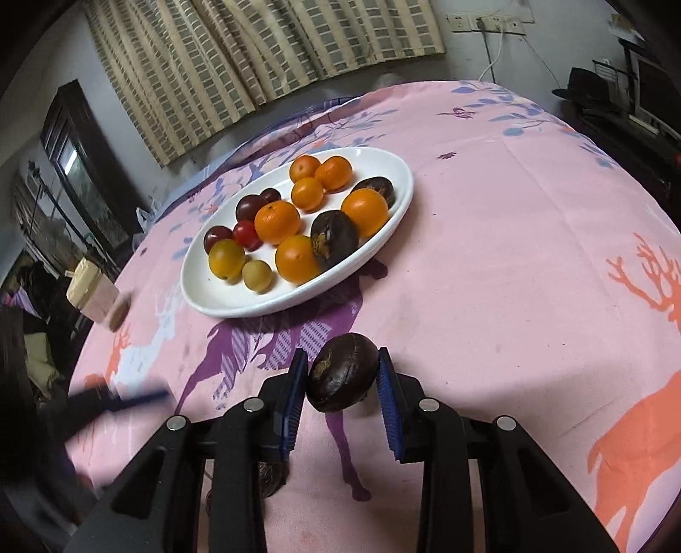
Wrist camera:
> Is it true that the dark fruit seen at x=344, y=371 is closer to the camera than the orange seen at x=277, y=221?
Yes
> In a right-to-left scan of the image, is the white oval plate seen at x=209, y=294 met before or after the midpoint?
After
